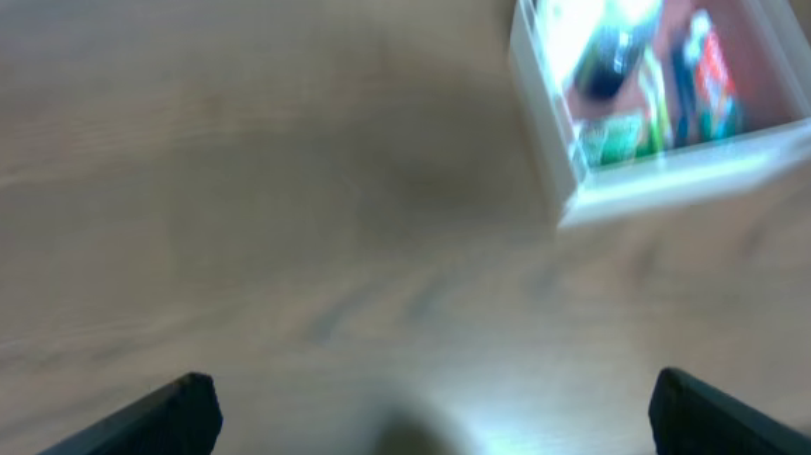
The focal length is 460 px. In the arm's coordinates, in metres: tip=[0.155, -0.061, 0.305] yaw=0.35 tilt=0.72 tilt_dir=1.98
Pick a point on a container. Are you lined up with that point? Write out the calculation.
Container: at (718, 169)
Where the gripper would land, going straight down: (439, 366)
Offset right in the picture ≈ 0.224 m
Offset up in the picture ≈ 0.156 m
Picture right, in the arm's axes = (cos(yaw), sin(yaw)) = (cos(0.35), sin(0.35)) = (0.939, 0.343)
Picture up, in the arm's axes = (-sin(yaw), cos(yaw)) = (-0.343, 0.939)
Move = offset right × picture right + offset up × picture up = 0.224 × (0.939, 0.343) + 0.156 × (-0.343, 0.939) = (0.157, 0.223) m
Target = tip + move = (0.155, -0.061) + (0.157, 0.223) = (0.312, 0.162) m
Distance to move = √(0.157² + 0.223²) = 0.273 m
Lined up (within 0.02 m)? 0.273 ≥ 0.02, so no
